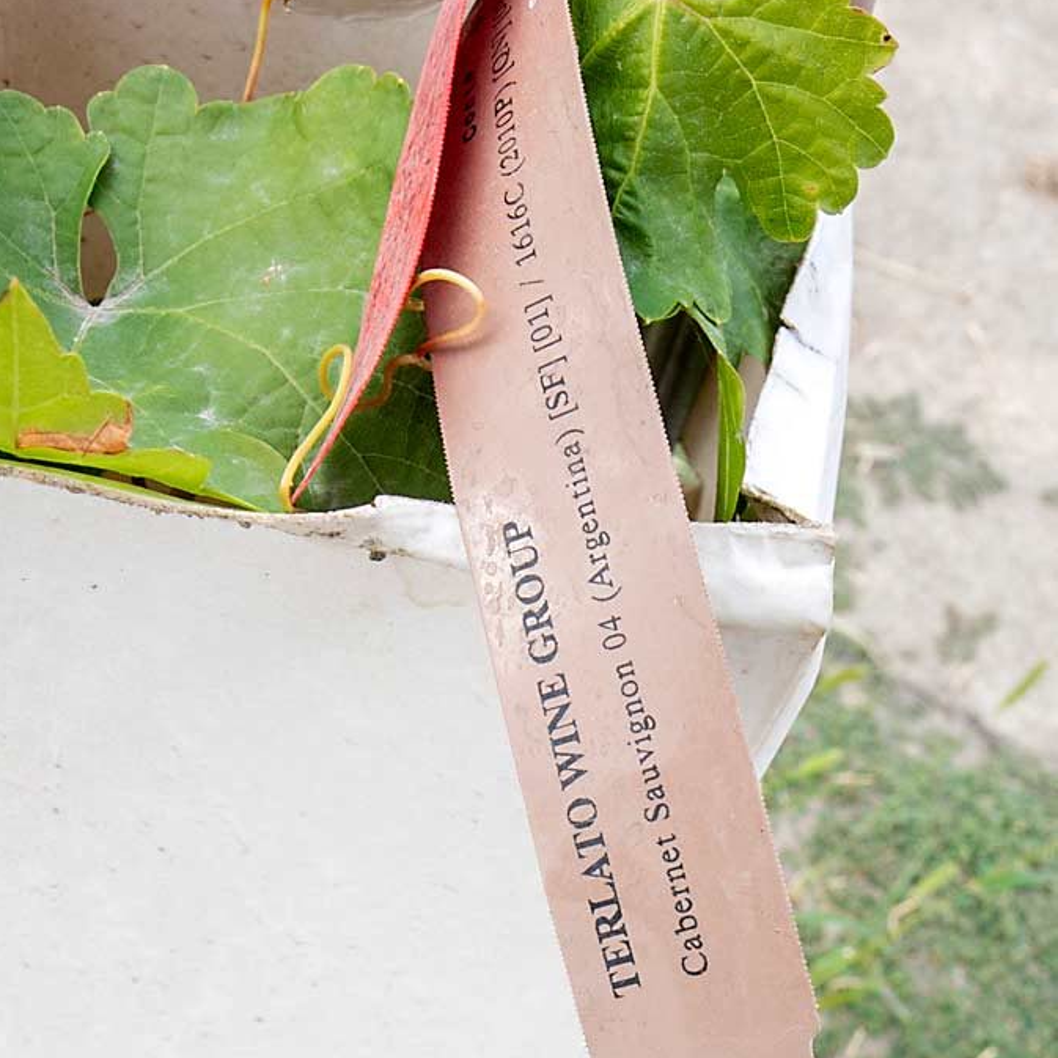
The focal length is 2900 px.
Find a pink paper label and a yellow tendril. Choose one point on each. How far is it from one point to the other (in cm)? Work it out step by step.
Pink paper label: pixel (612, 618), depth ≈ 25.9 cm
Yellow tendril: pixel (390, 370), depth ≈ 28.2 cm
Offset across the image ≈ 3.1 cm
Depth offset = 28.2 − 25.9 = 2.3 cm
Distance = √(offset across the image² + depth offset²) = √(3.1² + 2.3²) = 3.9 cm
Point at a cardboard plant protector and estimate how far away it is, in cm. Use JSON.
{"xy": [252, 672], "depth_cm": 28.7}
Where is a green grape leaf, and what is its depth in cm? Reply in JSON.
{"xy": [175, 228], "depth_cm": 30.5}
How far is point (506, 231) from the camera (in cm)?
26.6
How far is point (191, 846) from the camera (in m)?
0.314
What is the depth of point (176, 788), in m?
0.305
